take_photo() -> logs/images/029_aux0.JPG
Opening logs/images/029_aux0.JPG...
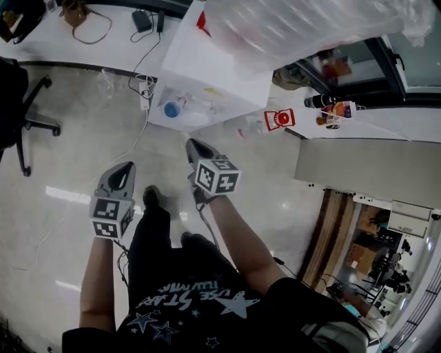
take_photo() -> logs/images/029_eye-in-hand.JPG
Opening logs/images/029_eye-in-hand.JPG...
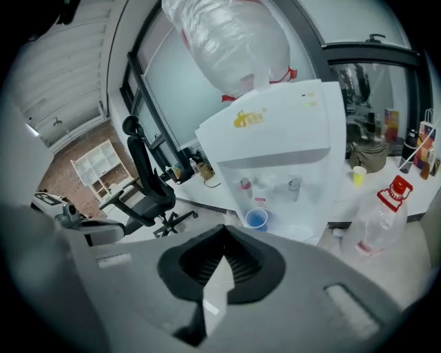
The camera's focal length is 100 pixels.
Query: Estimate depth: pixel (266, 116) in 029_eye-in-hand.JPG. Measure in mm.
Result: 147
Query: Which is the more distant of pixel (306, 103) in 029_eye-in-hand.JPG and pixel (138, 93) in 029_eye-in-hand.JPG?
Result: pixel (138, 93) in 029_eye-in-hand.JPG
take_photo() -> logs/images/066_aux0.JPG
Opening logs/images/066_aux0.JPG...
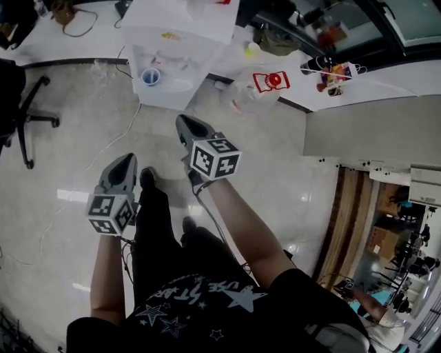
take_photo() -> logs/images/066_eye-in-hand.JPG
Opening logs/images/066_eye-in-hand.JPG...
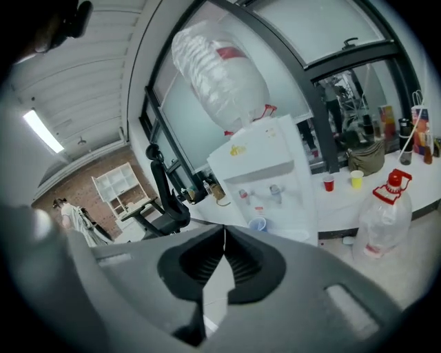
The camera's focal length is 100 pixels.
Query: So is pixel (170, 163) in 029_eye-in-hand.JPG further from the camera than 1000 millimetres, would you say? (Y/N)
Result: Y
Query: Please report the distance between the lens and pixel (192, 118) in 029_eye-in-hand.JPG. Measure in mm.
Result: 1033
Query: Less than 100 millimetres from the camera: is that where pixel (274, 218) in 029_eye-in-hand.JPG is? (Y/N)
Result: N
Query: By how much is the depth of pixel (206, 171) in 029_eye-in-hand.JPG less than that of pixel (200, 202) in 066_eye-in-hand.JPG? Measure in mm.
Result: 386
